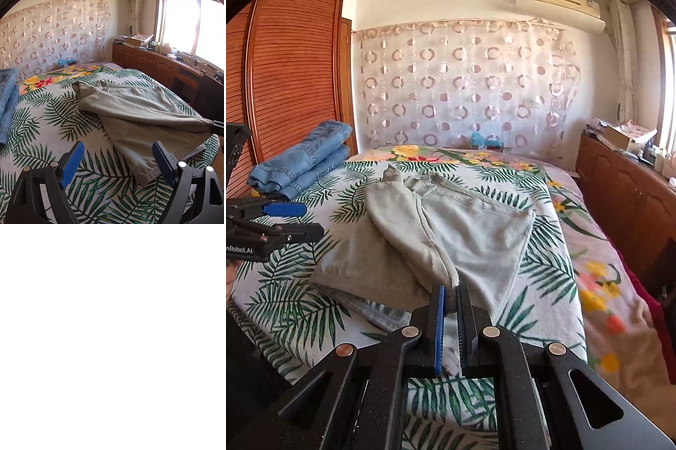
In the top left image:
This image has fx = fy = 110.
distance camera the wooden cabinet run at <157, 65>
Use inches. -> 50.6 in.
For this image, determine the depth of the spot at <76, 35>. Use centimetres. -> 150.3 cm.
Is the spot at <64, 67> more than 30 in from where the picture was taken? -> Yes.
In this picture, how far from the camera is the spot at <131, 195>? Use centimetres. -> 11.4 cm.
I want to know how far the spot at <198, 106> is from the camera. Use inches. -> 22.9 in.
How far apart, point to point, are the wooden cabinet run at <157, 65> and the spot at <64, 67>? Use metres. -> 1.474 m.
